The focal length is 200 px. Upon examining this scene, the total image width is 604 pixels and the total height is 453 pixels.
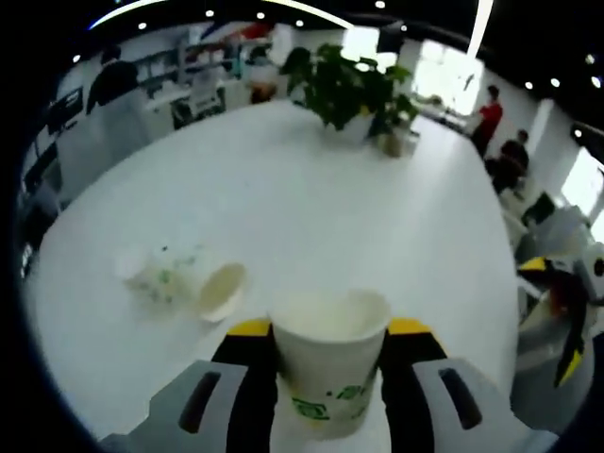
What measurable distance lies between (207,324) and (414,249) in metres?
0.33

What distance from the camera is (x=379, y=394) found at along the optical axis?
160mm

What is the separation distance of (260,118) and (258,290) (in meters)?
0.73

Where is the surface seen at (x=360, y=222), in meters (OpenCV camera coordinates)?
(0.065, -0.017, 0.340)

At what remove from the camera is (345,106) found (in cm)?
45.3

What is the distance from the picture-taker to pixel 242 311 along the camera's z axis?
210 millimetres

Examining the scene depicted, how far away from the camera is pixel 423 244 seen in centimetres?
32.4

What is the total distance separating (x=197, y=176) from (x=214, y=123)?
445 mm

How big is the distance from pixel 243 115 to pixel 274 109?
16.0 centimetres

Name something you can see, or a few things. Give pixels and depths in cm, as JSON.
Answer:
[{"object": "white tabletop", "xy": [311, 217], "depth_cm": 33.4}, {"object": "upright paper cup", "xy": [330, 363], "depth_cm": 7.6}]

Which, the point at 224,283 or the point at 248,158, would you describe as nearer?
the point at 224,283

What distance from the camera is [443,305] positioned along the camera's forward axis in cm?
24.5

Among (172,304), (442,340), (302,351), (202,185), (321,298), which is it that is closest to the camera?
(302,351)

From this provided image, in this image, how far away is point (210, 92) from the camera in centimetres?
177.0

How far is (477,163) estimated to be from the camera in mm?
799

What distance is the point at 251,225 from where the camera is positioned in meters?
0.30

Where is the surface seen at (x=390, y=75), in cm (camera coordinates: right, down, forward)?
(18.8, -44.0, 41.4)

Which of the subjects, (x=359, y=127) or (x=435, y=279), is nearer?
(x=435, y=279)
